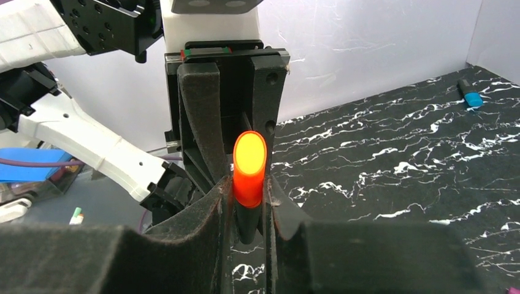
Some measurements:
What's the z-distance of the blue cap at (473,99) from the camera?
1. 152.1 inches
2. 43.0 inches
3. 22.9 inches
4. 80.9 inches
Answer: 3
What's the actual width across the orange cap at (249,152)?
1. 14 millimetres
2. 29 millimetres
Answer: 1
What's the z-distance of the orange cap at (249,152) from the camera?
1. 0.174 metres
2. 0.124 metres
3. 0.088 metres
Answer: 2
